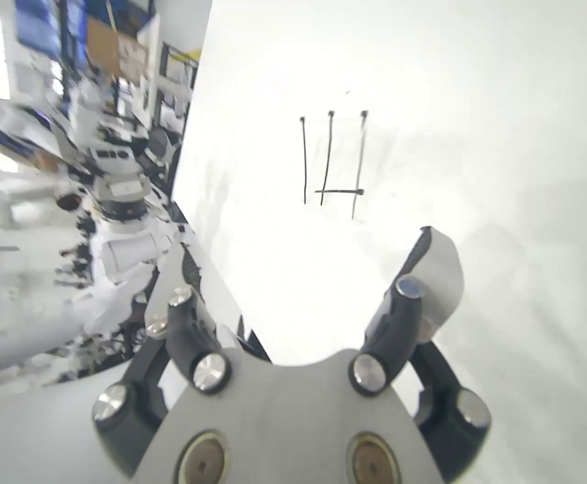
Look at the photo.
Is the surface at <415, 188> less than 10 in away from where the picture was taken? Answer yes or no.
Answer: Yes.
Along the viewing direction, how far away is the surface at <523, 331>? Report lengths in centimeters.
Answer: Approximately 12.9 cm.
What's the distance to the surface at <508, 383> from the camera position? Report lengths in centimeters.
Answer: The camera is 13.3 cm from the surface at <508, 383>.
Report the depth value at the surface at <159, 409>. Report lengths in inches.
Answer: The depth is 2.7 in.
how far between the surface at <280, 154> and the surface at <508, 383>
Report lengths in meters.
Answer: Just about 0.324 m.
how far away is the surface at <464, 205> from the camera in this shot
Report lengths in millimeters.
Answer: 152 mm.
